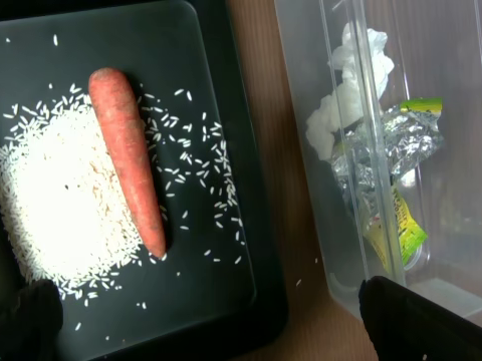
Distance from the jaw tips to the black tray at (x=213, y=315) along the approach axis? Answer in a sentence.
The approach-axis offset between the TCP and the black tray at (x=213, y=315) is 120 mm.
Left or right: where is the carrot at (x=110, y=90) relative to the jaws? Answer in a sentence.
Relative to the gripper, the carrot at (x=110, y=90) is on the left.
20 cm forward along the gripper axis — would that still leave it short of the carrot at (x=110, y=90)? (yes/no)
no
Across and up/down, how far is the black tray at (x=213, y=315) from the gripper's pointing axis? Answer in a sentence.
To line the gripper up with the black tray at (x=213, y=315) in its own frame, it should move 5 mm to the right and 144 mm down.
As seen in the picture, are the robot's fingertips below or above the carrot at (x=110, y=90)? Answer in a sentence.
The robot's fingertips appear below the carrot at (x=110, y=90) in the picture.
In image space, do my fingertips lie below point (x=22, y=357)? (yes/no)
No.
